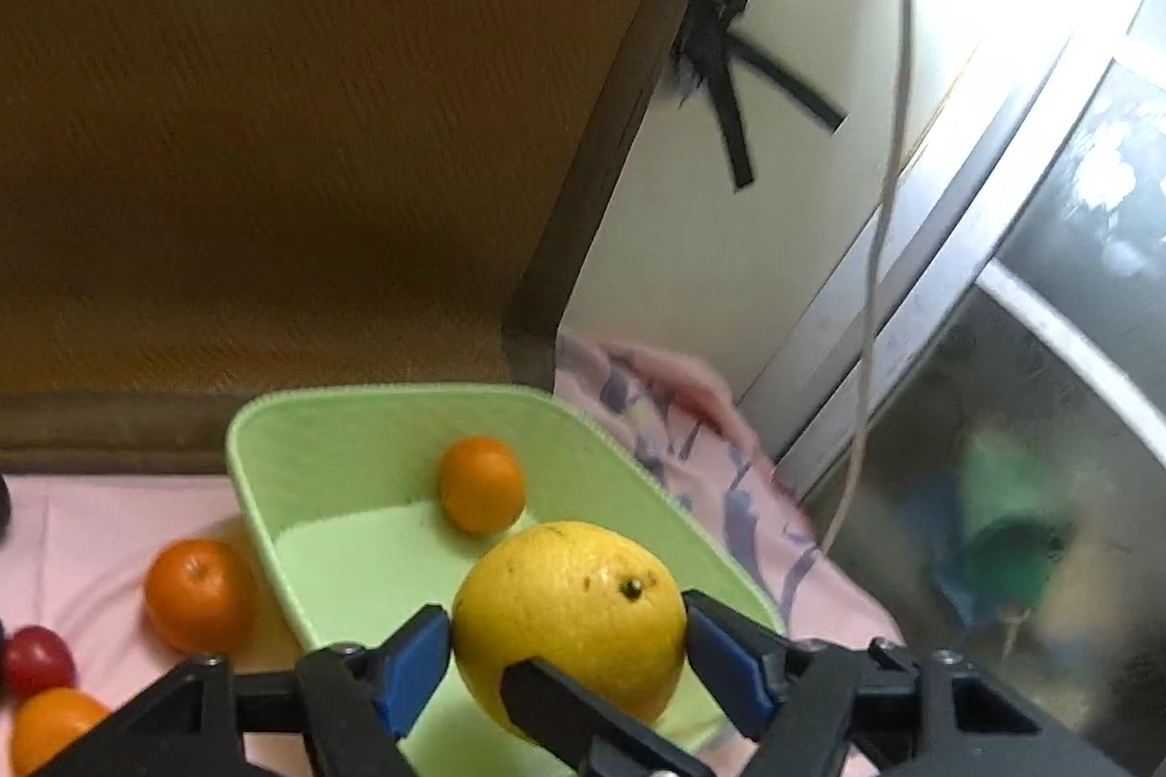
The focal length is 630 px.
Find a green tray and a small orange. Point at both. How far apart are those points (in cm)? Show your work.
Green tray: pixel (288, 440), depth ≈ 21.0 cm
Small orange: pixel (481, 484), depth ≈ 25.4 cm
Offset across the image ≈ 6.7 cm
Depth offset = 25.4 − 21.0 = 4.4 cm
Straight-line distance = √(offset across the image² + depth offset²) = √(6.7² + 4.4²) = 8.0 cm
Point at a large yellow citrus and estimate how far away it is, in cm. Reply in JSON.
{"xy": [570, 625], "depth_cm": 12.8}
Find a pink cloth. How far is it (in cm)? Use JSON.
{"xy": [86, 516], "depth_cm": 17.6}
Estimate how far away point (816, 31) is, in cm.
30.4
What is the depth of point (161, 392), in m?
0.23
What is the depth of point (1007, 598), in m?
0.42
